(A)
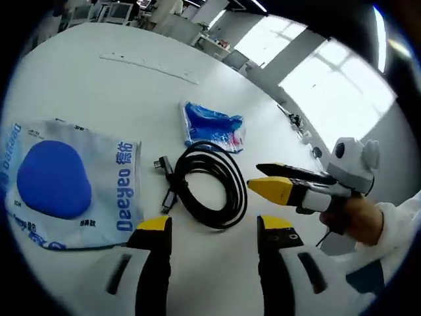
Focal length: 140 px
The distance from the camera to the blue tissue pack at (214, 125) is 0.25 meters.
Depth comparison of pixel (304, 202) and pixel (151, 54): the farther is pixel (151, 54).
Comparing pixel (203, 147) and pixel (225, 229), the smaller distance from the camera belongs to pixel (225, 229).
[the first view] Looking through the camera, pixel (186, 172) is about 0.17 meters away.
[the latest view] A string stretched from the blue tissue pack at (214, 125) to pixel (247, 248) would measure 0.21 meters.
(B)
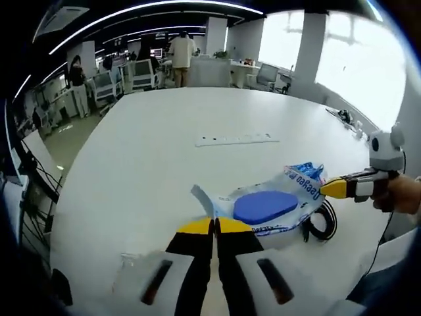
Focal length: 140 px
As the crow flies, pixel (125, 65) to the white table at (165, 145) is 2.85 meters.
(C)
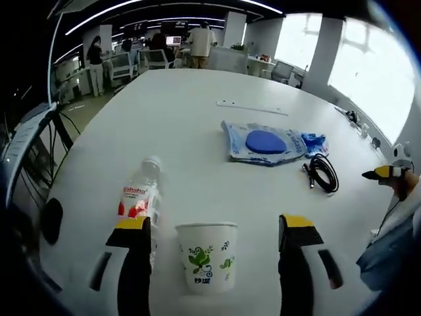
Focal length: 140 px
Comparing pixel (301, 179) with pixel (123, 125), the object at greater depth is pixel (123, 125).
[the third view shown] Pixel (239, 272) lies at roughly 0.14 meters from the camera.
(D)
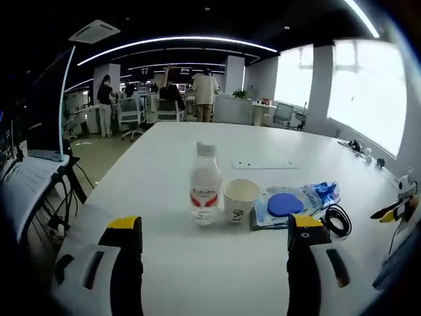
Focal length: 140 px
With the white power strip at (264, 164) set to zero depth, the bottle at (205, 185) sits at -0.30 meters.
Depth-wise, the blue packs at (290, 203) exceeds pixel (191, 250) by 0.10 meters.
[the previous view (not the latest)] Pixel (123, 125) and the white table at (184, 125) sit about 0.18 meters from each other.
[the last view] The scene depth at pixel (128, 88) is 2.19 meters.
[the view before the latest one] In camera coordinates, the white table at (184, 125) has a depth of 0.35 meters.
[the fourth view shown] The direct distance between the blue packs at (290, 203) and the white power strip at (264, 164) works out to 0.22 meters.
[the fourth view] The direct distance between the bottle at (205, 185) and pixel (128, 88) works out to 3.01 meters.
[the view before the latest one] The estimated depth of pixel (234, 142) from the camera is 0.30 meters.
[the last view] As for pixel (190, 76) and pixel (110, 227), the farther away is pixel (190, 76).
